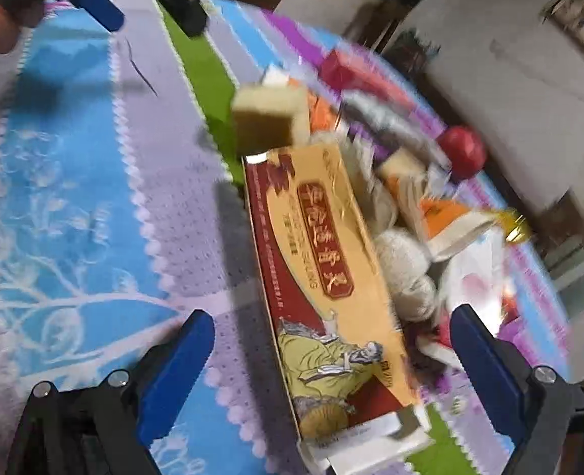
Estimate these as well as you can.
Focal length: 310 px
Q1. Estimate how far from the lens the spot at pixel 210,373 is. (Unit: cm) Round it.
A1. Approximately 11 cm.

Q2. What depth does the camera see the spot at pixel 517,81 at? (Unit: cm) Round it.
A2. Approximately 157 cm.

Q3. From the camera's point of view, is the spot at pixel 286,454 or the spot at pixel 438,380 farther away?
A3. The spot at pixel 438,380.

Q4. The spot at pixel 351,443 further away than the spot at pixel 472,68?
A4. No.

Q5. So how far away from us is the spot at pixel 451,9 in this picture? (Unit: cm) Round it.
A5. Approximately 173 cm.

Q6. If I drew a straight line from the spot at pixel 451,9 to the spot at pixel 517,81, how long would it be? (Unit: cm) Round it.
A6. Approximately 81 cm.

